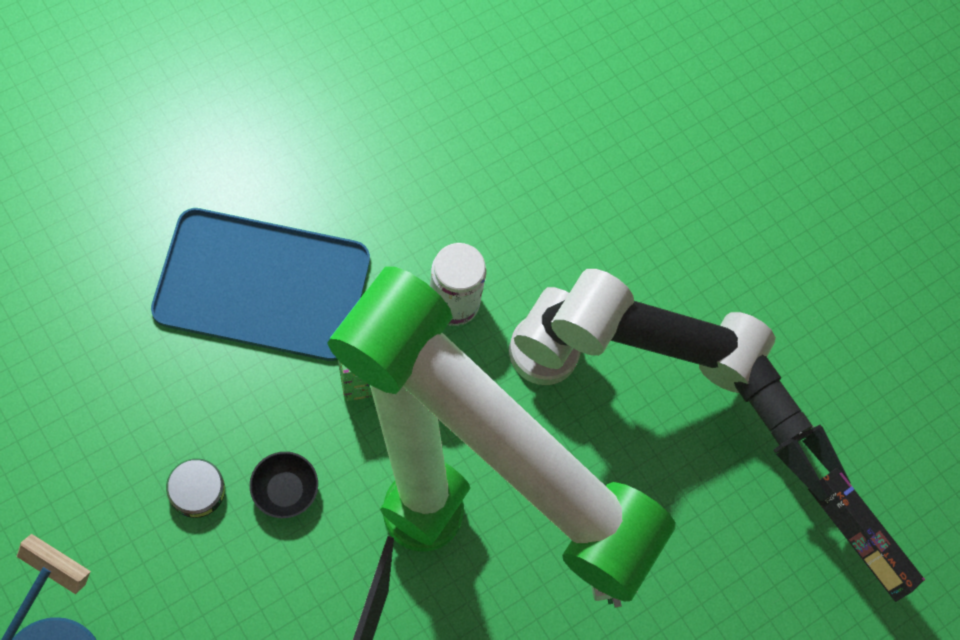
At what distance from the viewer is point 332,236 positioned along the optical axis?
214.4 cm

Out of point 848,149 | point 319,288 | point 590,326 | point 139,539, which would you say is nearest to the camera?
point 590,326

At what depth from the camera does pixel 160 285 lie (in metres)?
2.094

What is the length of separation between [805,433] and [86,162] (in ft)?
4.067

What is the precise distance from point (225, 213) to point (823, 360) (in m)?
1.011

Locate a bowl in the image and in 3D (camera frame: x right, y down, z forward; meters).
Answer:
(283, 484), at (-0.300, 0.251, 1.997)

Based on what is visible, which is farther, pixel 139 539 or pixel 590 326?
pixel 139 539

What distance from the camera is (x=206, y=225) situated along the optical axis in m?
2.145

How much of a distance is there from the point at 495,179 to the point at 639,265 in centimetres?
28.4

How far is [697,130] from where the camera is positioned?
229.1 cm

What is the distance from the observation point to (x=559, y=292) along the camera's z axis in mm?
1993

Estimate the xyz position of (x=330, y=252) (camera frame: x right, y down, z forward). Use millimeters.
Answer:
(-245, -111, 2145)

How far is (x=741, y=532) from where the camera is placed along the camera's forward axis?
2.033m

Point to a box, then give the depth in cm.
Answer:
[868,536], 189.9 cm

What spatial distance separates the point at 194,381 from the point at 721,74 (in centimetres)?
106.8

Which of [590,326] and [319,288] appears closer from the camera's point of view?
[590,326]

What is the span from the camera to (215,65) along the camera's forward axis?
2.259 m

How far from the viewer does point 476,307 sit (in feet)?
6.839

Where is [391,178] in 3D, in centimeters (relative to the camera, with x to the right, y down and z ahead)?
(-14.9, -23.9, 220.7)
